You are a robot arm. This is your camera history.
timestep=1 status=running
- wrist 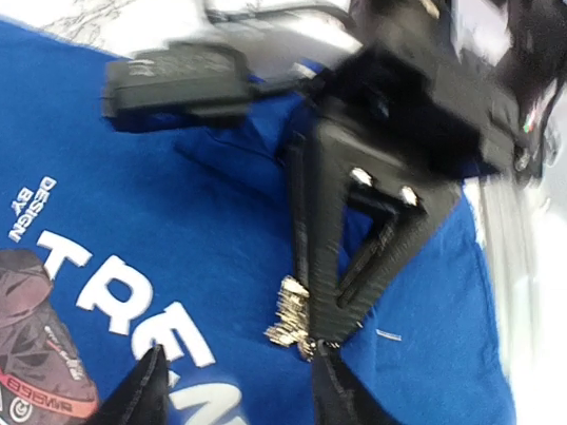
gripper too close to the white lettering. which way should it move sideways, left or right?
right
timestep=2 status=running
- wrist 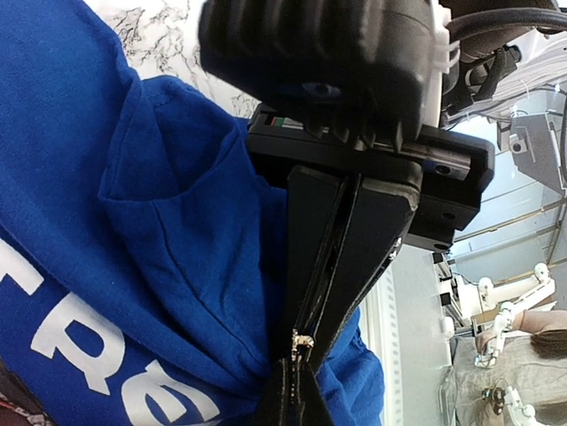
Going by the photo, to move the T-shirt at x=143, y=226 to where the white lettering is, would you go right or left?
left
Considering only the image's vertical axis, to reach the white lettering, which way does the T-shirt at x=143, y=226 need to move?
down
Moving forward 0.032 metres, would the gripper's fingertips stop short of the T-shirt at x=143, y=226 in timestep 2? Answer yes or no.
no
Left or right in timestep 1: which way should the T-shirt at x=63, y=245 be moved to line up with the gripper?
right
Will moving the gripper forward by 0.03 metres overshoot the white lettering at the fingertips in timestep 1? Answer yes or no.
no
